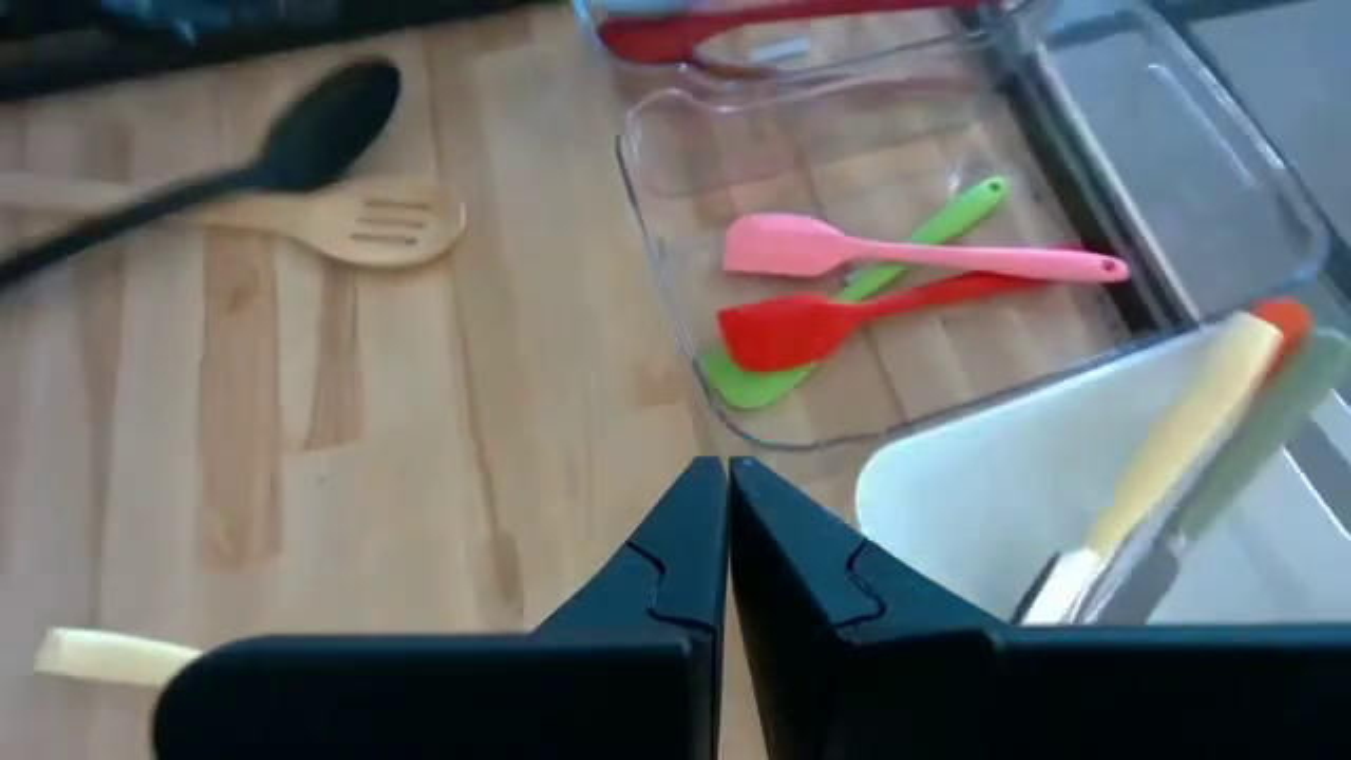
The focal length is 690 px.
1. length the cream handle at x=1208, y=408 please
roughly 4.3 in
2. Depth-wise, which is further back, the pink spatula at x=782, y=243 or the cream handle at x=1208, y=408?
the pink spatula
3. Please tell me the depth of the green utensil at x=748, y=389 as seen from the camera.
roughly 13.8 in
